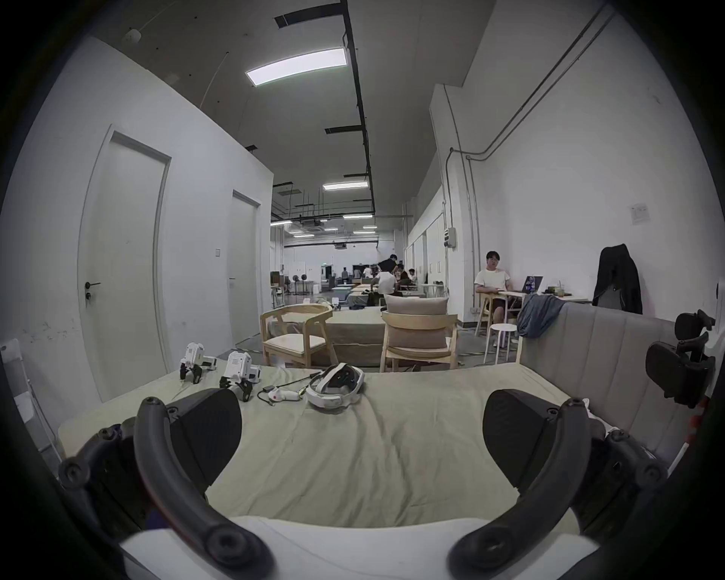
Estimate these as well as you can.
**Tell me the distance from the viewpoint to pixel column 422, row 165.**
278.9 in

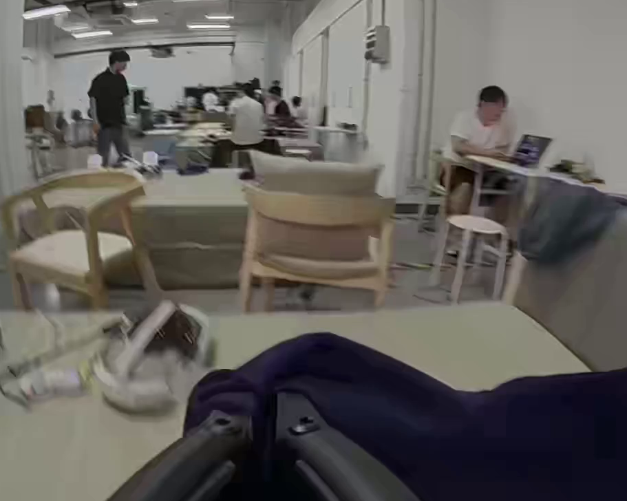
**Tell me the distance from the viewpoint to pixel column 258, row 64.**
271.5 in

